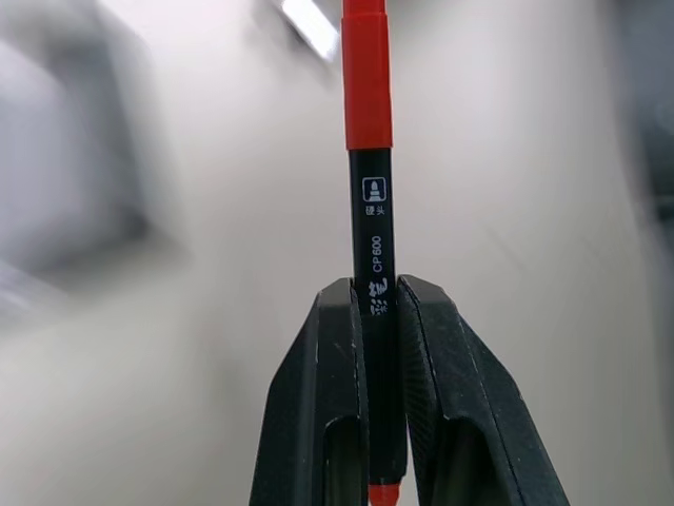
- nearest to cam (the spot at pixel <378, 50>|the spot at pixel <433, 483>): the spot at pixel <433, 483>
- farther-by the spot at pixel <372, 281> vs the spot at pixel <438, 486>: 3 centimeters
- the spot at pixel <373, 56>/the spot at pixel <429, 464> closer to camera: the spot at pixel <429, 464>
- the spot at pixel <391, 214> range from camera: 9 centimeters
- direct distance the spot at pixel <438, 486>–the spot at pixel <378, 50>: 8 centimeters
